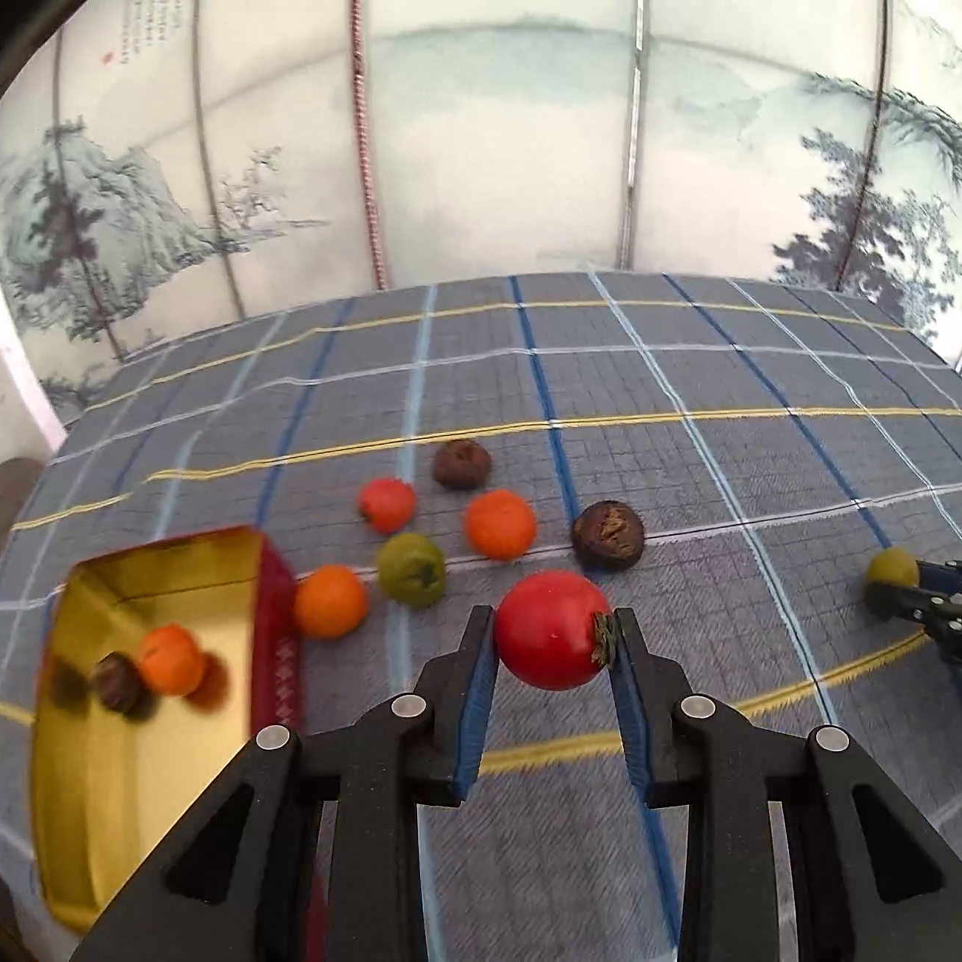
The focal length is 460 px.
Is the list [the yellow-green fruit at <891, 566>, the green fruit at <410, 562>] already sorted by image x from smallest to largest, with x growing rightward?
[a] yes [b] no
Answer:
[b] no
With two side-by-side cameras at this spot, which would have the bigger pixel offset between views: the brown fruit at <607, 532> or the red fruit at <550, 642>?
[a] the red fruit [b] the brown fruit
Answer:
[a] the red fruit
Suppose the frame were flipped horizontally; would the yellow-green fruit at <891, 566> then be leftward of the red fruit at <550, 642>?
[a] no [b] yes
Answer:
[b] yes
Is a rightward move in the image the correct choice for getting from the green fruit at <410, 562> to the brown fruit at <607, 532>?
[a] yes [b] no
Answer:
[a] yes
